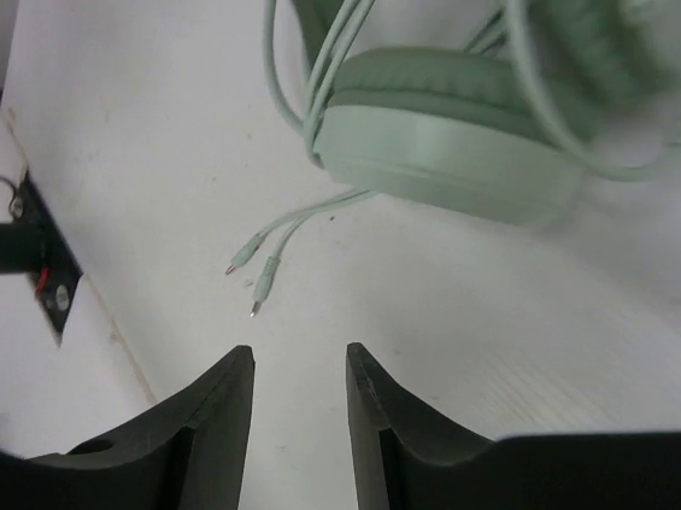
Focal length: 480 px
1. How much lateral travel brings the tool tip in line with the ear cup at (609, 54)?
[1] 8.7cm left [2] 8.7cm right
[2]
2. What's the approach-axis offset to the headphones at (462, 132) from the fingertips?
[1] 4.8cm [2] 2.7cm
[1]
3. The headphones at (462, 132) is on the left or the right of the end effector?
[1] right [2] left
[1]
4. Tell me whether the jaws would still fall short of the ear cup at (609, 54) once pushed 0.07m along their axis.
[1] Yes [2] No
[2]
